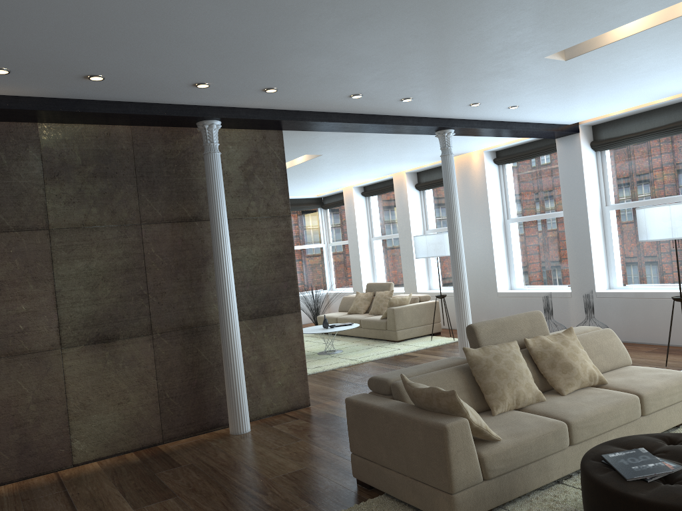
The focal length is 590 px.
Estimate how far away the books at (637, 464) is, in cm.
290.5
